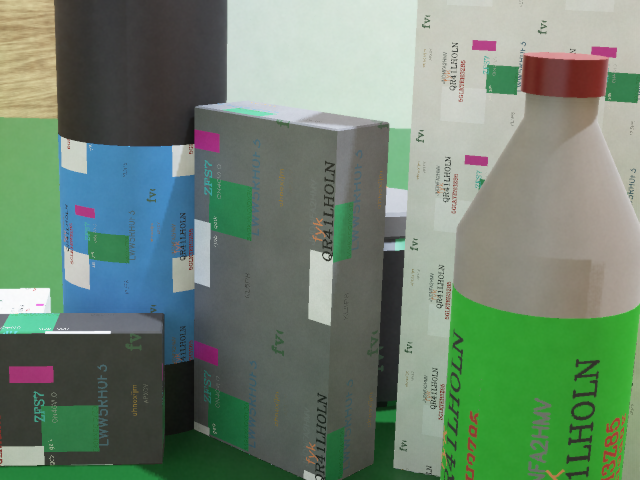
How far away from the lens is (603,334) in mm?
379

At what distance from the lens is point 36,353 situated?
518 millimetres

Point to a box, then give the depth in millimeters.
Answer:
(288, 283), 512 millimeters

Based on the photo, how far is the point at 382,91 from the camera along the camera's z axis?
364.0 cm

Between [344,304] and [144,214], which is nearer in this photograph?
[344,304]

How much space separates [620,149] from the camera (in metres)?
0.47

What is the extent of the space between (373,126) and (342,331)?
9.7cm

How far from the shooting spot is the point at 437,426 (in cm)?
52.9

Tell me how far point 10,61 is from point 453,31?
3921mm

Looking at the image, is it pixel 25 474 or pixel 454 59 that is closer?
pixel 454 59

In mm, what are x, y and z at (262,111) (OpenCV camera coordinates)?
(-28, -62, 523)

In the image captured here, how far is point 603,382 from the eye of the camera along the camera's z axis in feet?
1.26

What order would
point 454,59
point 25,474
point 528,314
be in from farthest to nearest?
point 25,474
point 454,59
point 528,314

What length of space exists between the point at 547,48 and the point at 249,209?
15.8 cm

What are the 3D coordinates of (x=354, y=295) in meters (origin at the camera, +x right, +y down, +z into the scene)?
(0.016, 0.026, 0.508)

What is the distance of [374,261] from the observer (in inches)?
20.25

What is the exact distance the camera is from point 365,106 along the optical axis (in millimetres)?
3686

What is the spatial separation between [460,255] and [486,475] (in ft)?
0.27
